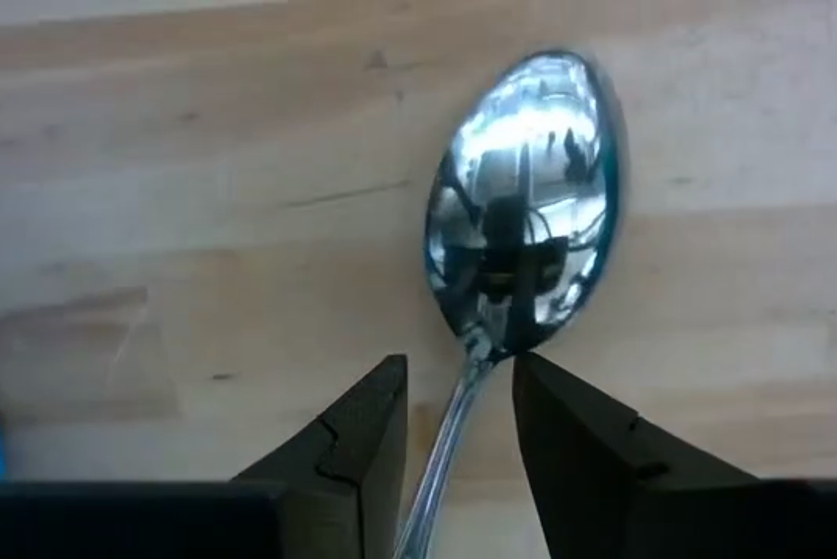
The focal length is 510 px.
left/right shift for the metal spoon ... right 9 millimetres
hand-cam up/down offset from the tool axis to the metal spoon ... up 39 millimetres
